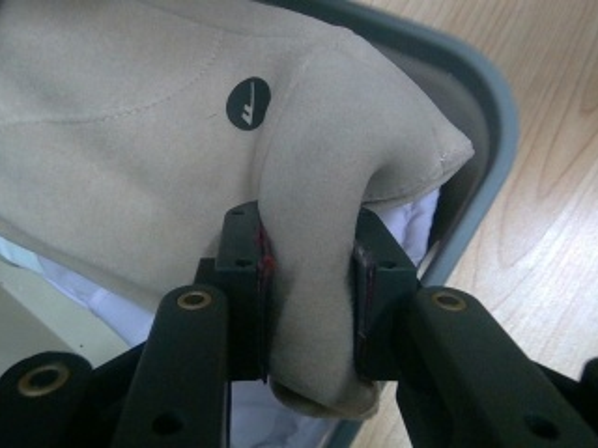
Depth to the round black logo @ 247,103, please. ~111 millimeters
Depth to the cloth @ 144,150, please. ~121 millimeters
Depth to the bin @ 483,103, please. ~133 millimeters
